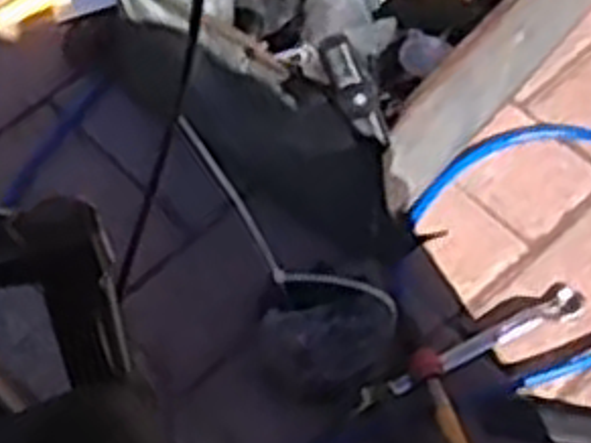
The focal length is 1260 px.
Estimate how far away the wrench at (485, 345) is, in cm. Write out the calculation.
Edge pixels: (361, 396), (581, 293)
Actual size parallel to the image plane: about 19.5 cm
Size in the image = sqrt((581 - 361)^2 + (396 - 293)^2) = 243 px
Depth = focal length * actual size / size in the image = 1260 * 19.5 / 243 = 101.1 cm
